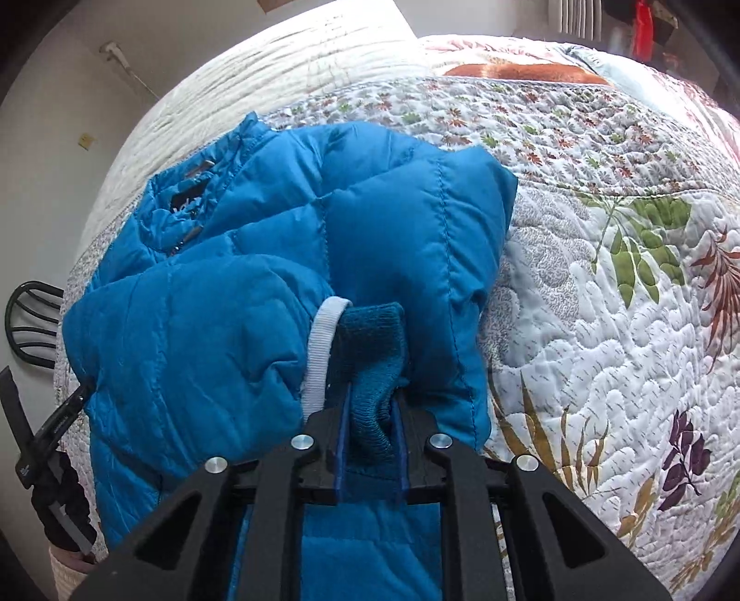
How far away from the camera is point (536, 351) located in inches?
4.77

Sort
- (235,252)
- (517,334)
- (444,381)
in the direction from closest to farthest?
1. (444,381)
2. (517,334)
3. (235,252)

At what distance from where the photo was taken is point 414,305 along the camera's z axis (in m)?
0.100

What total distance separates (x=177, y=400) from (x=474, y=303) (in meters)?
0.142

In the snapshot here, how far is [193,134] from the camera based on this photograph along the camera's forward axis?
30.4 centimetres

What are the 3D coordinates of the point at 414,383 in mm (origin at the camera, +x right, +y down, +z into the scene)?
(17, 25, 104)

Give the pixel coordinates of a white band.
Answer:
(322,352)

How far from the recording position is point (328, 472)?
6.5cm

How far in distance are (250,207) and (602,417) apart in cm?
25.1

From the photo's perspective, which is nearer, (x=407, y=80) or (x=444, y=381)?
(x=444, y=381)

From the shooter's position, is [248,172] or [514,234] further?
[248,172]

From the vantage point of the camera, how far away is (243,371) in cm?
11.1

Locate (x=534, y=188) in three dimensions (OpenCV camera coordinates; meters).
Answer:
(0.103, -0.080, 0.144)

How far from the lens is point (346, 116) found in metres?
0.192

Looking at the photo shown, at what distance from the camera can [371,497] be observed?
113 millimetres

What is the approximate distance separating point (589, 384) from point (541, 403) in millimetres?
31

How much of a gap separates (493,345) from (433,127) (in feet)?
0.506

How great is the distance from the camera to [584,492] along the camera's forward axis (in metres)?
0.092
